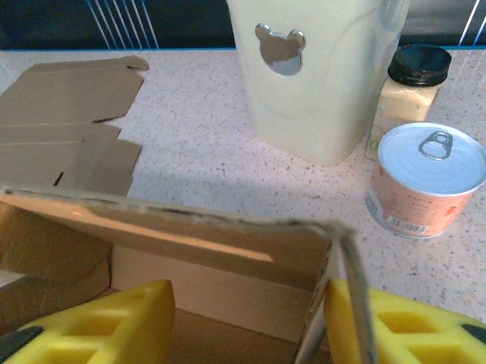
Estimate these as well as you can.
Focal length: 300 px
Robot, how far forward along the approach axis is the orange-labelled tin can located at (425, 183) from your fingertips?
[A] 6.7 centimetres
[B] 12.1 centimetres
[B]
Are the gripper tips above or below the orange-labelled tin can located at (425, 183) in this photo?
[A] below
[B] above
[A]
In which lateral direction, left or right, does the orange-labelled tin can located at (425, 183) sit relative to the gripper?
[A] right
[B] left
[A]
